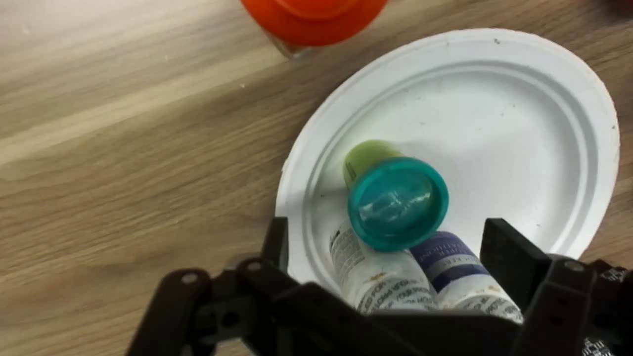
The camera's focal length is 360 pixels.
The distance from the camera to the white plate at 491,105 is 22.0 centimetres.
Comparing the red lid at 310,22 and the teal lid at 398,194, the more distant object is the teal lid.
